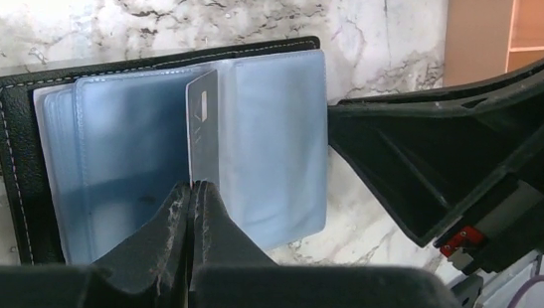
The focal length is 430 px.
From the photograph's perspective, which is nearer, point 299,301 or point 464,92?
point 299,301

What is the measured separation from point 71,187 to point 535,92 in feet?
0.53

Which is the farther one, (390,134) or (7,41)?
(390,134)

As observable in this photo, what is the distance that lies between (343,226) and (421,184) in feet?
0.30

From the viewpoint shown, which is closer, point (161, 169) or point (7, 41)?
point (7, 41)

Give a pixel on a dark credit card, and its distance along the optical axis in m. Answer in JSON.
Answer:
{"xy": [202, 126], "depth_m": 0.168}

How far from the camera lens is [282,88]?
193 mm

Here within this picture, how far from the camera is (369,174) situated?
0.718 ft

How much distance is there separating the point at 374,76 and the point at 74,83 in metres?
0.19

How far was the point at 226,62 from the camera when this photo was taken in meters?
0.17

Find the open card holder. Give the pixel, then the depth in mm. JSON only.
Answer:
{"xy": [15, 151], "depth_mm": 126}

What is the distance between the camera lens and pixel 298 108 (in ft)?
0.66

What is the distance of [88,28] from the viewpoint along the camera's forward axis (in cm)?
14.0

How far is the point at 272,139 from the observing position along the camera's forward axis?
0.20 metres

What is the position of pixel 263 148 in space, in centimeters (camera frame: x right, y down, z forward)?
(-0.5, -0.3, 19.6)

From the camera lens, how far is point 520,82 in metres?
0.17

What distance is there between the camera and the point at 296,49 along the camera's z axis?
21.5cm

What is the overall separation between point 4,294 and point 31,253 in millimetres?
126

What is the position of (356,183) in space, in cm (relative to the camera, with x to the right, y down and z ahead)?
(5.3, 1.9, 28.7)
